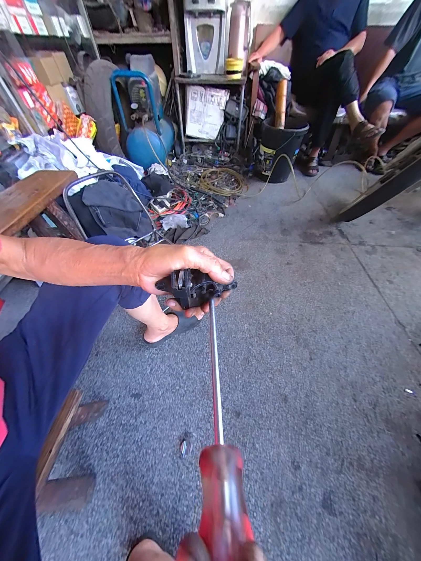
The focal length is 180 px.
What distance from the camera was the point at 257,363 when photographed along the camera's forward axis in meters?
0.619

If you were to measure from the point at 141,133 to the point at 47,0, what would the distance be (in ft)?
1.863

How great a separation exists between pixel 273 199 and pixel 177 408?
4.361 ft

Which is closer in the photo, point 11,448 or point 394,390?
point 11,448

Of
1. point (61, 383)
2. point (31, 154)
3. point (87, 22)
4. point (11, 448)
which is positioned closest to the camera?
point (11, 448)

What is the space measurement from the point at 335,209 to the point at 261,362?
1111 mm

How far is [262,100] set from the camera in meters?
1.335

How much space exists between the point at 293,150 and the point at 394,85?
2.774 feet

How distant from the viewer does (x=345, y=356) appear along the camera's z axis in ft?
2.080

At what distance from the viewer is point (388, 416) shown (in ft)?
1.725

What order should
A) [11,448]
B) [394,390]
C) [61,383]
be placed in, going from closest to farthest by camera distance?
[11,448] < [61,383] < [394,390]

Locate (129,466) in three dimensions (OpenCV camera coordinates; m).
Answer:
(-0.210, 0.485, 0.468)

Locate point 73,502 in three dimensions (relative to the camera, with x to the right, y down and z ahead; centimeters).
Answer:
(-29.8, 48.2, 39.0)

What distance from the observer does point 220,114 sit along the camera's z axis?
137.5cm

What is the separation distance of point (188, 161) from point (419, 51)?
2.043 m

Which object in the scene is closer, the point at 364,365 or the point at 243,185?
the point at 364,365

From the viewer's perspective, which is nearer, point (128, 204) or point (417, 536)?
point (417, 536)

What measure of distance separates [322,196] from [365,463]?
4.576 feet

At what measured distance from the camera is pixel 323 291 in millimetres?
794

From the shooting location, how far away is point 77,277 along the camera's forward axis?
0.829 feet

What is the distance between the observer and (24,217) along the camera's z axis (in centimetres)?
47.0

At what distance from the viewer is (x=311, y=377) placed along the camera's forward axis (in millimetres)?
593

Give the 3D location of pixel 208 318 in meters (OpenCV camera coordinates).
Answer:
(-0.010, 0.157, 0.732)
